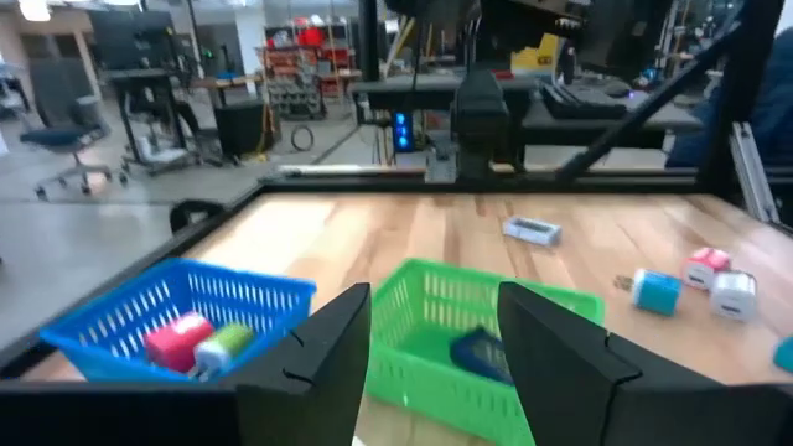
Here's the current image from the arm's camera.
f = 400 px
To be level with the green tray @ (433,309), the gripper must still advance 19.7 cm.
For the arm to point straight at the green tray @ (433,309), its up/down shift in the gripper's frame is 12.5 cm down.
